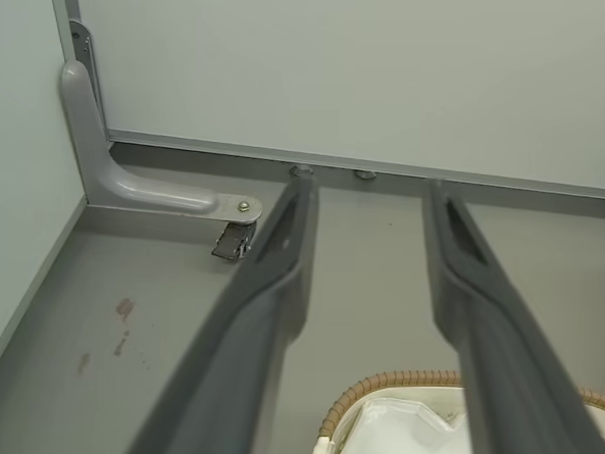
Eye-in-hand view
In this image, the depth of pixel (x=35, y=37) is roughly 45 centimetres.
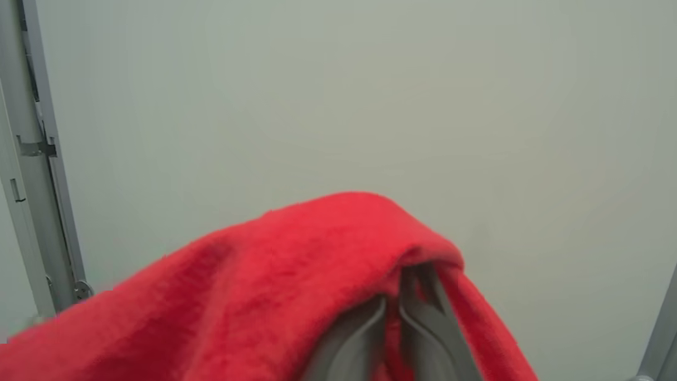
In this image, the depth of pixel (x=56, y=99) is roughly 69 centimetres.
